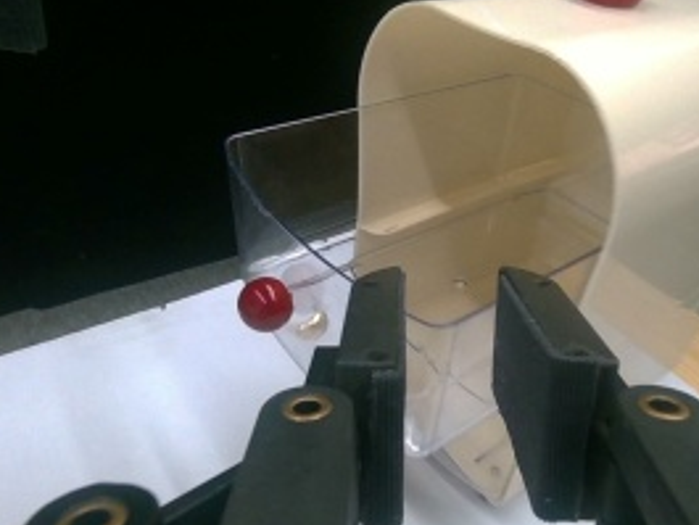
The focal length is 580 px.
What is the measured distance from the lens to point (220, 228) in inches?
55.68

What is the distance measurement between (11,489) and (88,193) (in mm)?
1048

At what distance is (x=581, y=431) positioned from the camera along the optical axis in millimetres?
69

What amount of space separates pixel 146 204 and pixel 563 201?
3.632 feet

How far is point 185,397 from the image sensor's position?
32.3 centimetres

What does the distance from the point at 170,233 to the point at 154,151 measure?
213mm

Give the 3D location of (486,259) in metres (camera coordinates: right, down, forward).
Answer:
(0.082, -0.001, 0.337)

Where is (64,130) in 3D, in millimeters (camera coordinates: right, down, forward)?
(-537, -249, 1130)

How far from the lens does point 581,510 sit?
73mm

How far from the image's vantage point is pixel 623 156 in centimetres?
15.4

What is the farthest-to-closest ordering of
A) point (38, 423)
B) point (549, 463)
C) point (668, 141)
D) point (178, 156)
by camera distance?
point (178, 156), point (38, 423), point (668, 141), point (549, 463)

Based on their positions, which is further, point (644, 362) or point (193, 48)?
point (193, 48)

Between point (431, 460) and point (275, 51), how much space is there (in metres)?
1.078

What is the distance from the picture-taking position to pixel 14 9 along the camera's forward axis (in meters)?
0.134

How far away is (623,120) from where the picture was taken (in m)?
0.155

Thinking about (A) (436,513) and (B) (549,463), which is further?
(A) (436,513)

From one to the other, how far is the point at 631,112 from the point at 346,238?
14.8 cm

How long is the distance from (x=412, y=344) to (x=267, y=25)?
1150 mm

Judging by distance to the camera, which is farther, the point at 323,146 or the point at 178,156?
the point at 178,156

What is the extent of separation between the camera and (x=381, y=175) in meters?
0.270

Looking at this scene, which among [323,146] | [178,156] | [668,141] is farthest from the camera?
[178,156]

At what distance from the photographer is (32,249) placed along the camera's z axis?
1.239 m

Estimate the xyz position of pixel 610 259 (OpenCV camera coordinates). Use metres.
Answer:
(0.080, -0.001, 0.170)
